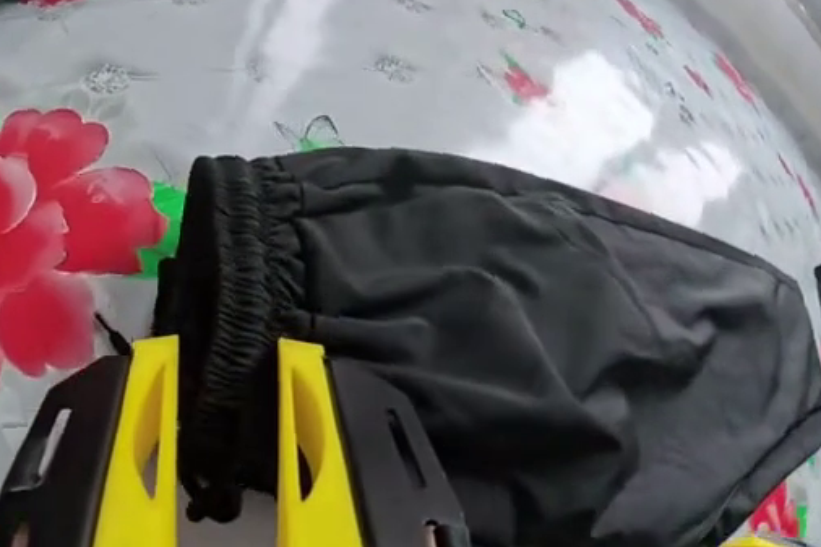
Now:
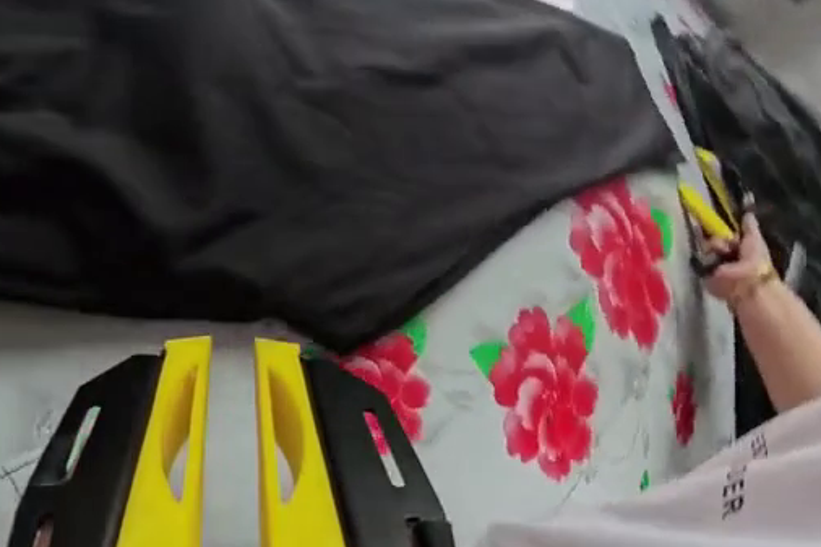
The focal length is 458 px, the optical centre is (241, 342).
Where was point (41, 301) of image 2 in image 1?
out of view
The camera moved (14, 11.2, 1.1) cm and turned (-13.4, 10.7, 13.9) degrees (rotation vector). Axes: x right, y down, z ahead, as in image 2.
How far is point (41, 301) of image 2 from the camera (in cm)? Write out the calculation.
In image 1: out of view, so can't triangulate
Depth ≈ 21.2 cm
